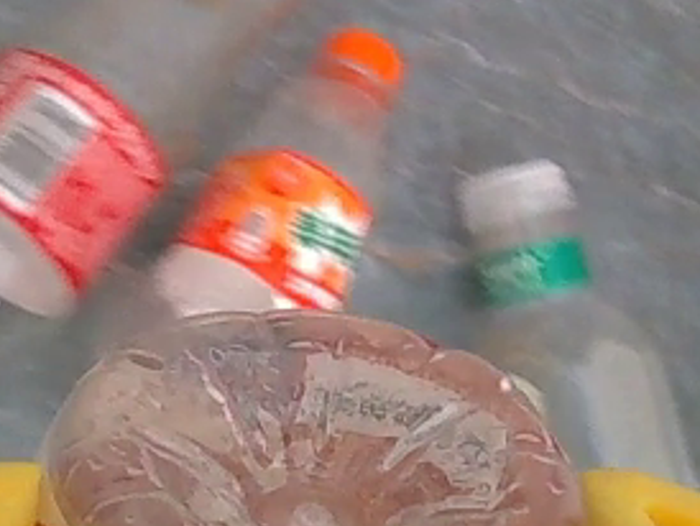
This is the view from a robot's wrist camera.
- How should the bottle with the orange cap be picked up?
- Grip it gently around its sides so the thin plastic isn't crushed.
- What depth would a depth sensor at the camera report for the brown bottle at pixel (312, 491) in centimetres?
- 9.3 cm
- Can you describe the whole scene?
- Several plastic bottles are spread over a grey, streaky surface, and the picture is blurred. A clear, brownish-pink rounded object that looks like the base of a bottle fills the bottom of the view, with yellow parts of the gripper on both sides of it.
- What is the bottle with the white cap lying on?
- A grey, streaky surface
